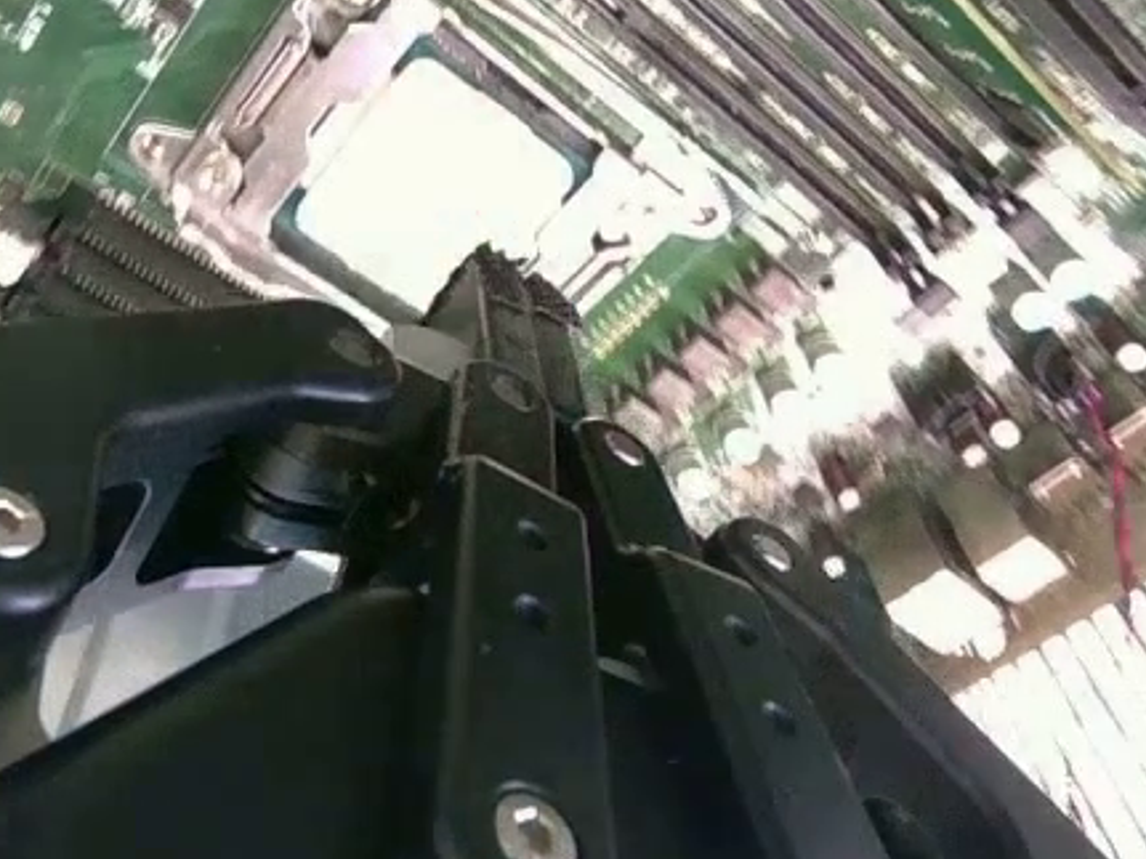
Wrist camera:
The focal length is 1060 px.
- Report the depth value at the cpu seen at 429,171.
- 19.9 cm
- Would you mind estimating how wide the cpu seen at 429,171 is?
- 3.7 cm
